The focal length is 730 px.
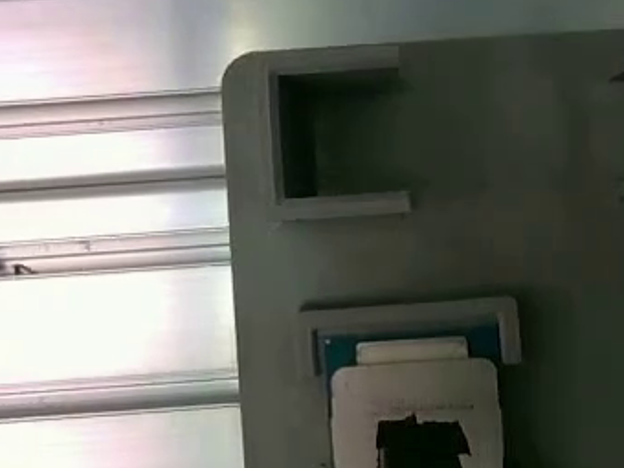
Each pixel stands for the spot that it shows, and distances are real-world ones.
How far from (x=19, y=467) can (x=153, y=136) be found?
0.328 ft

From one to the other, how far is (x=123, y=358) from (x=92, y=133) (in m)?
0.065

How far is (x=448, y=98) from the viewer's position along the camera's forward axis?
197 mm

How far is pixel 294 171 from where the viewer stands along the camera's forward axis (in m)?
0.176

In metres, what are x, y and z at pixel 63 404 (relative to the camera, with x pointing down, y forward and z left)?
(0.048, 0.216, 0.070)

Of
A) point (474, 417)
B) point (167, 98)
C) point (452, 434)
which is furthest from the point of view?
point (167, 98)

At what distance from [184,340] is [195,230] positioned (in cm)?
3.1

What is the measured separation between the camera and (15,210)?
21.4 cm

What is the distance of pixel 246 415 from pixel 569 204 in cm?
10.6

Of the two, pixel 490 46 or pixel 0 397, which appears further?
pixel 0 397

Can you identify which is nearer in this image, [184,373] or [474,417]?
[474,417]

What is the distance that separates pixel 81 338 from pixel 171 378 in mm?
28

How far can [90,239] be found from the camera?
0.214m

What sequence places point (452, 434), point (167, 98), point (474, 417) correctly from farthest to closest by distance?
point (167, 98)
point (474, 417)
point (452, 434)

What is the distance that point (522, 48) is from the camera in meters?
0.195

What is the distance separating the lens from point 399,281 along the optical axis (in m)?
0.200

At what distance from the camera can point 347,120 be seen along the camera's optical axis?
0.199 meters

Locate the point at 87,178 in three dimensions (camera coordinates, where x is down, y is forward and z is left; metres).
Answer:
(-0.016, 0.213, 0.064)

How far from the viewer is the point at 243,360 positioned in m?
0.204

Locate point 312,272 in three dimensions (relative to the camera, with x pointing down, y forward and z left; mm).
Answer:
(10, 202, -1)

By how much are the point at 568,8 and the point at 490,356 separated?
0.101 meters

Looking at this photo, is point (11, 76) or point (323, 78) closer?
point (323, 78)

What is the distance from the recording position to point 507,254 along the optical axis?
19.8cm
